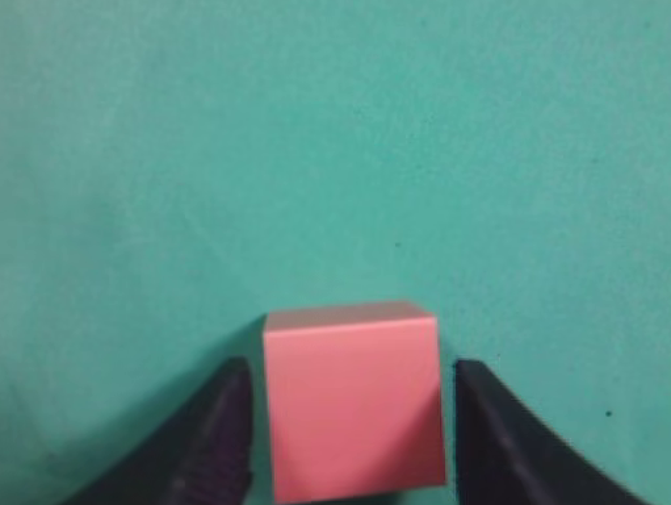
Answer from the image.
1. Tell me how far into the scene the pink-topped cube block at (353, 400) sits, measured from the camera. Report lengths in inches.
4.6
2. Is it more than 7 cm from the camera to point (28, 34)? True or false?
True.
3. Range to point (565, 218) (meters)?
0.157
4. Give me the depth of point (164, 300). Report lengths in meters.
0.149
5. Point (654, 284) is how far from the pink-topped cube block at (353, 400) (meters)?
0.089
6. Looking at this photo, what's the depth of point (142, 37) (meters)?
0.148
